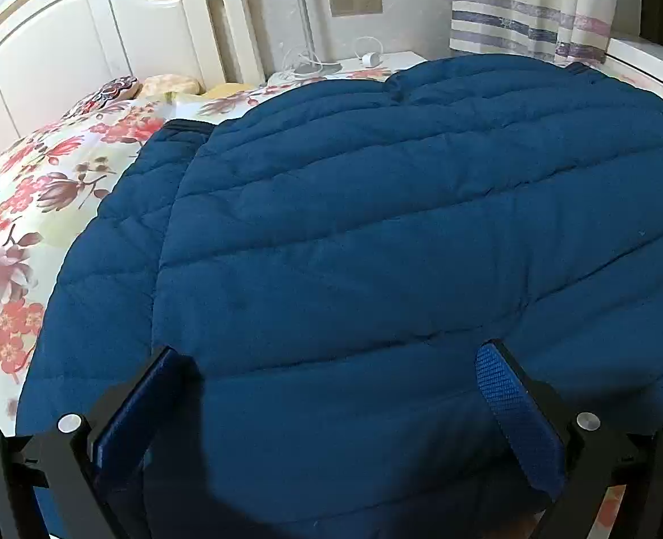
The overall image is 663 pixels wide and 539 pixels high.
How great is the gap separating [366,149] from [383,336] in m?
0.095

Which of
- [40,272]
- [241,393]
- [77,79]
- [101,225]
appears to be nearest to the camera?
[241,393]

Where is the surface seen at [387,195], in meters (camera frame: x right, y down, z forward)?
(0.023, -0.030, 0.141)

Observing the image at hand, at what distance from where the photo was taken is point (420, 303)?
4.50 inches

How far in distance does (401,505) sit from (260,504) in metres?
0.039

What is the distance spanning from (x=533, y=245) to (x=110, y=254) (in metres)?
0.185

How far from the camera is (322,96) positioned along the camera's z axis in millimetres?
230

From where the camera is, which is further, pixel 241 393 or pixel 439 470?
pixel 241 393

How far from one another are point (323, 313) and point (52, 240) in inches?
10.15

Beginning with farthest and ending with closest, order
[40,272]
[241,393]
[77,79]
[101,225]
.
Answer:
[77,79], [40,272], [101,225], [241,393]

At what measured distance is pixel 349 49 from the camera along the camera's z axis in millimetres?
1017

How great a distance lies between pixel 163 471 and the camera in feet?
0.277

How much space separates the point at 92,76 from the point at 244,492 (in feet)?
4.437

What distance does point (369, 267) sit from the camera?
12.4 cm

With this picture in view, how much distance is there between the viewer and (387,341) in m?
0.110

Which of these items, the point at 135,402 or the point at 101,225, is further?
the point at 101,225

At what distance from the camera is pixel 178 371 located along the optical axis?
0.343 feet

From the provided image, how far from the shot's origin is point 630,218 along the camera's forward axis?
0.114 metres

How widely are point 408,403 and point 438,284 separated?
0.138ft

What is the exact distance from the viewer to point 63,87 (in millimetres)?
860

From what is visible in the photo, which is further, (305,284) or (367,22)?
(367,22)

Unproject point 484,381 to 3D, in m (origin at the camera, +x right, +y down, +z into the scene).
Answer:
(0.047, 0.035, 0.097)

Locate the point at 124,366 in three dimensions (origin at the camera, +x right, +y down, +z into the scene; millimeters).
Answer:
(-75, 36, 108)
